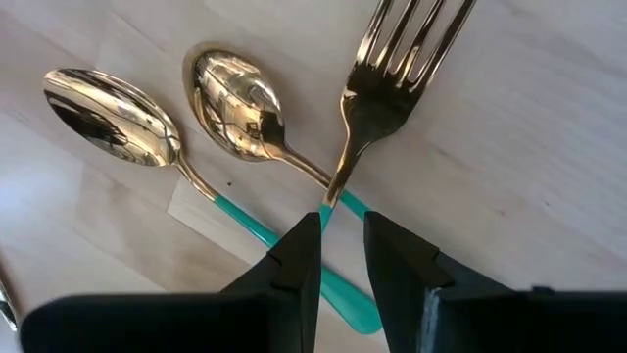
How far into the scene is the surface at (x=569, y=177), counting from the camera?
A) 22.3 cm B) 2.7 cm C) 11.0 cm D) 5.4 cm
C)

How long would a straight line from the surface at (x=55, y=268) to the surface at (x=69, y=159) be?
A) 7.8 cm B) 4.3 cm
A)

What's the range from the camera to the surface at (x=509, y=75)?
A) 15.2 cm B) 10.4 cm
B)

